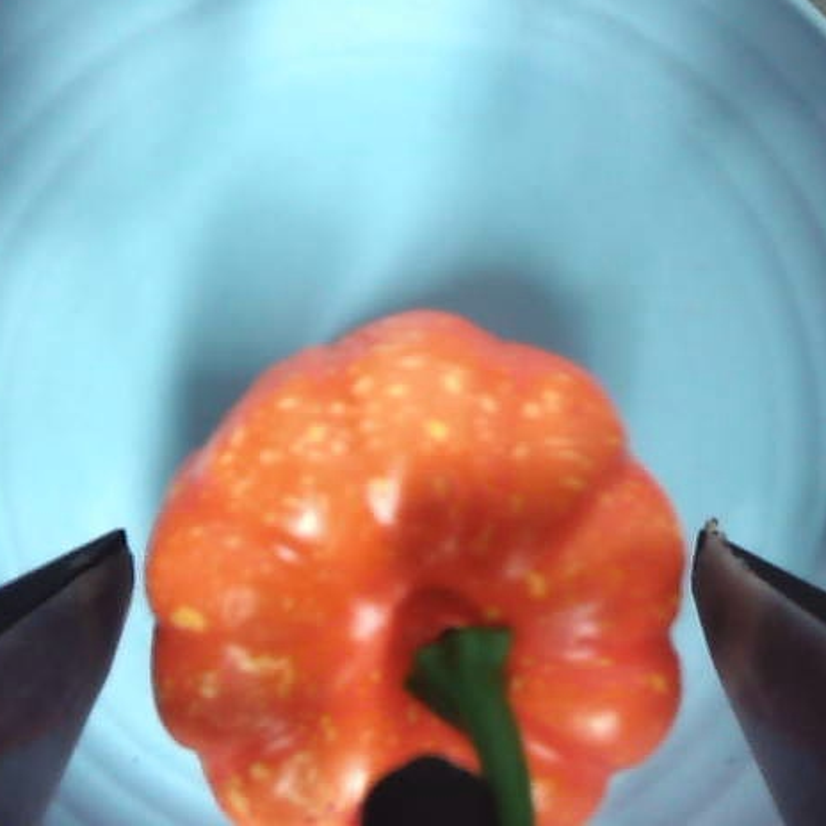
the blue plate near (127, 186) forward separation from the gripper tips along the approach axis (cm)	4.0
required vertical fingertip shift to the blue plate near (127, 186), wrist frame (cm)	5.5 up
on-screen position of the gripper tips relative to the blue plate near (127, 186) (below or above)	below
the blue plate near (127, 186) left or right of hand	left
